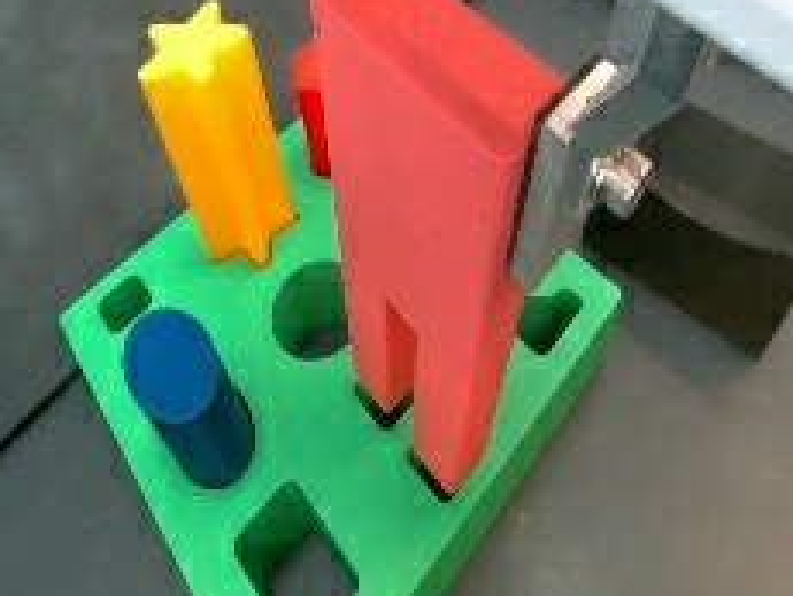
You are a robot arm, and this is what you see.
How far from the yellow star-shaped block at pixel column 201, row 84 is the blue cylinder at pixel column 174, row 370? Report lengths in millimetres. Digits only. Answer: 98
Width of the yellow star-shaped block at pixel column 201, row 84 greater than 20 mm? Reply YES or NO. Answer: YES.
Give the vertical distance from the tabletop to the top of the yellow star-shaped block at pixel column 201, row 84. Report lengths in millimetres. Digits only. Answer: 150
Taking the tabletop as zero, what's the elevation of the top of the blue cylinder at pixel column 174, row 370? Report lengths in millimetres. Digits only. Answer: 100
